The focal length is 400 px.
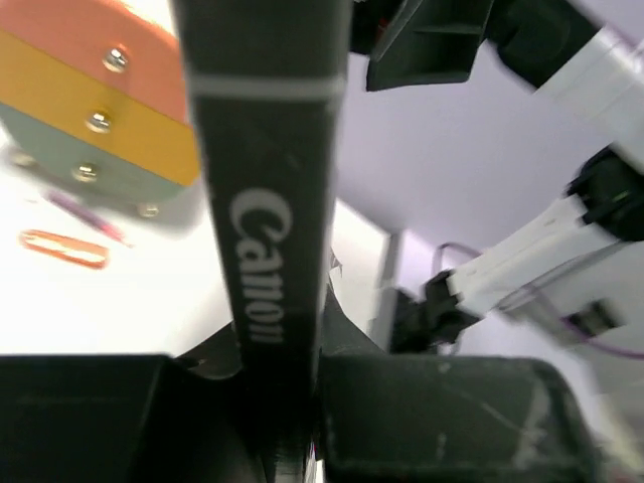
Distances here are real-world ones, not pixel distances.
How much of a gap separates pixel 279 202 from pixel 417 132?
2.487ft

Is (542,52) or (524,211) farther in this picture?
(524,211)

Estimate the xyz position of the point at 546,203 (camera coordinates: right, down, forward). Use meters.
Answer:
(0.454, -0.081, 0.766)

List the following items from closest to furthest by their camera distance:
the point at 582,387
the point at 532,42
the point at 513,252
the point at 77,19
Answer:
the point at 532,42
the point at 77,19
the point at 513,252
the point at 582,387

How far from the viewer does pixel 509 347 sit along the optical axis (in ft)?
2.773

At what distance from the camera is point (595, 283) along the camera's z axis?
0.871 m

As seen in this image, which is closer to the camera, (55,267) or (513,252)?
(55,267)

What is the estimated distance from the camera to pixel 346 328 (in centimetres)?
9.6

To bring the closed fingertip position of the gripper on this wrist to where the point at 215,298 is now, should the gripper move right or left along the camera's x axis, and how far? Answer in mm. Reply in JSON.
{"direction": "left", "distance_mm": 125}

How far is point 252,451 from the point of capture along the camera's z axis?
67mm

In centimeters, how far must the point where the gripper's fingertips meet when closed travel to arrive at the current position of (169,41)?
32.1

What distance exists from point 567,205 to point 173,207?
0.516 metres

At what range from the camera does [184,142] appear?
433 mm

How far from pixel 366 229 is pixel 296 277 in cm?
76.9

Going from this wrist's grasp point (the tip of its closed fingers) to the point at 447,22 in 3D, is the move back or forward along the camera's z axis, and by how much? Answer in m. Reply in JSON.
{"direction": "forward", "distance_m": 0.047}

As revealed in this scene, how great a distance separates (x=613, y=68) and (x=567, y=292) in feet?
2.369

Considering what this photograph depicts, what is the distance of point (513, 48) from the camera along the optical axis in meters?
0.286

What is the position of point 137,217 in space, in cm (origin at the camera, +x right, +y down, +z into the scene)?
(-23.7, -3.7, 52.6)

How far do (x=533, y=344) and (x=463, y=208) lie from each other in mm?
381

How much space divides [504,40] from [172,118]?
0.314 meters

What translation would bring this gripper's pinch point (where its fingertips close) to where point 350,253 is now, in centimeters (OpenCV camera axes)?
(7.3, -0.3, 58.7)

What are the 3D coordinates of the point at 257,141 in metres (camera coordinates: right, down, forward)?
(-0.006, -0.010, 0.040)

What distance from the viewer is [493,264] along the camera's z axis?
1.745 feet

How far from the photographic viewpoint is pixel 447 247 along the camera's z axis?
2.895ft

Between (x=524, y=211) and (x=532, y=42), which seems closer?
(x=532, y=42)

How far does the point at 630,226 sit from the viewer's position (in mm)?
417

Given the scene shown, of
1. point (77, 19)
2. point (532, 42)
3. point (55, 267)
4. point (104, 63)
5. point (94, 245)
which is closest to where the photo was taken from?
point (532, 42)
